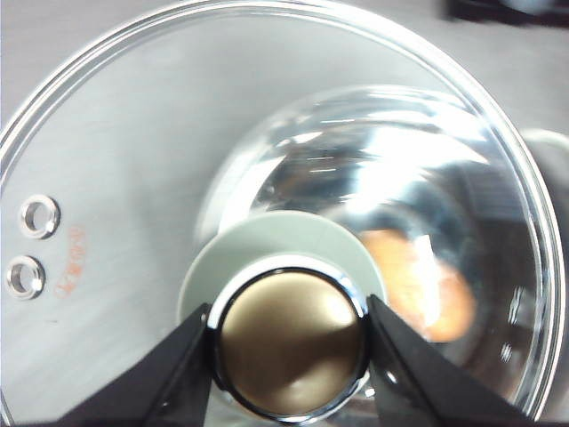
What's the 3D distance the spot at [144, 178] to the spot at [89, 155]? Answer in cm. approx. 6.2cm
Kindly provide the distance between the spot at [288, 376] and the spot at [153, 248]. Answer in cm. approx. 31.7cm
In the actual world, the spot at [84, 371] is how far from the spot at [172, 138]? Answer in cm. approx. 23.5cm
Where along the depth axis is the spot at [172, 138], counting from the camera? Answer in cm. approx. 41.2cm
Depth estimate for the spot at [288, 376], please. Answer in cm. approx. 10.6cm
